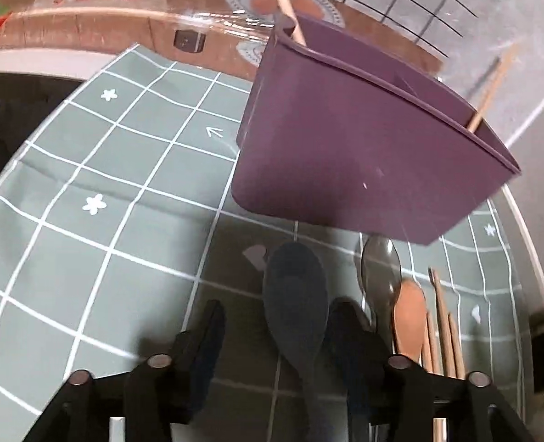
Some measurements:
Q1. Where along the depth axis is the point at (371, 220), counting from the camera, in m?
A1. 0.180 metres

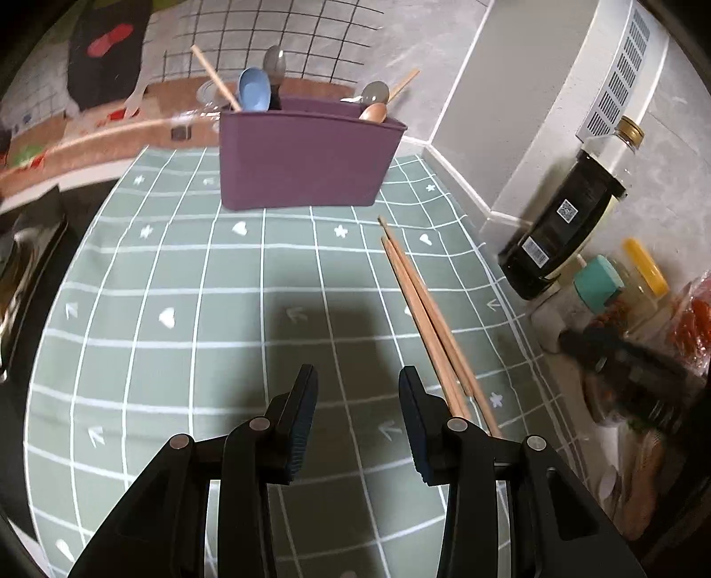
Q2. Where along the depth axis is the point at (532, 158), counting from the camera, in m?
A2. 0.229 metres

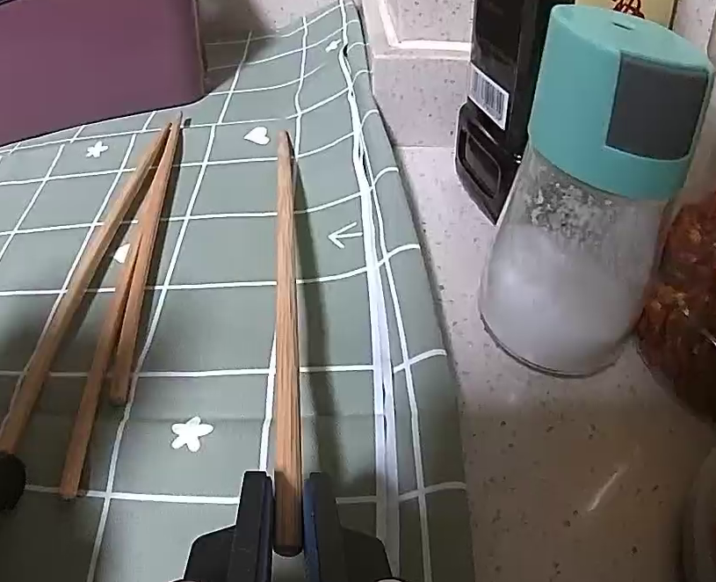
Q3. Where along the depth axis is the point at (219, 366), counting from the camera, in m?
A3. 0.180 metres

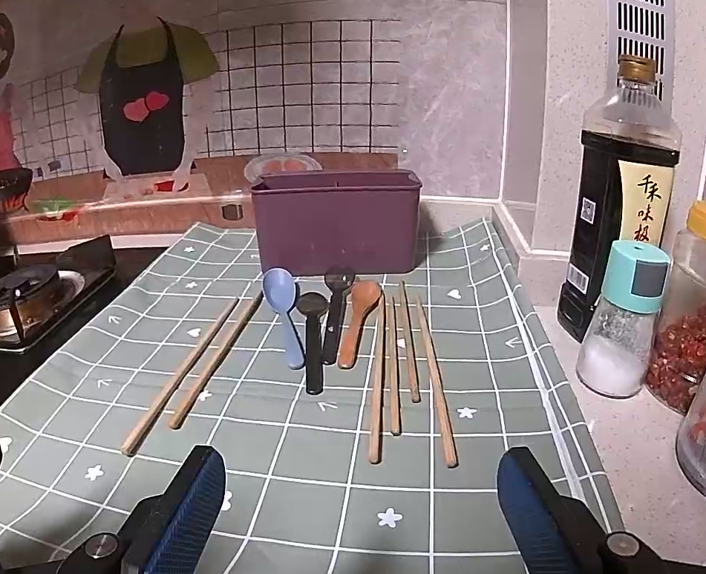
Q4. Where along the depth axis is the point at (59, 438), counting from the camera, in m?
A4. 0.279 metres

